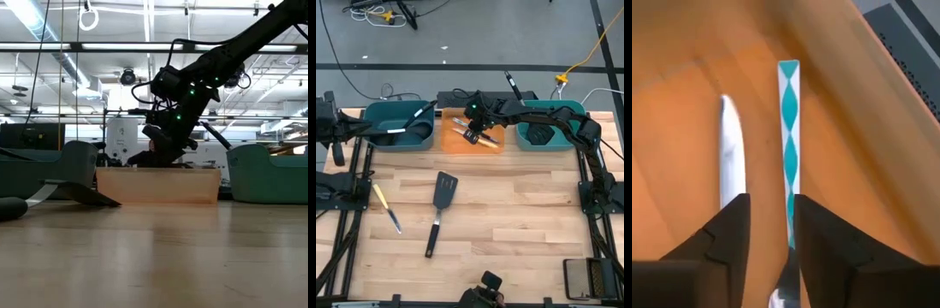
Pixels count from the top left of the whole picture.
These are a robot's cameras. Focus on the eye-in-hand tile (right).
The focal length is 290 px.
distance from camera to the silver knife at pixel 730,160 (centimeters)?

The depth is 17.0 cm.

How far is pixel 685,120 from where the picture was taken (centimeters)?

17.9 cm.

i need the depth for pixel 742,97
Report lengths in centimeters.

About 19.1 cm.

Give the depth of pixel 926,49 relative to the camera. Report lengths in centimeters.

Depth: 44.3 cm.

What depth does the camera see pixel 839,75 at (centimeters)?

Close to 17.7 cm.

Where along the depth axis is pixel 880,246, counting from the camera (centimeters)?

6.9 cm or so.

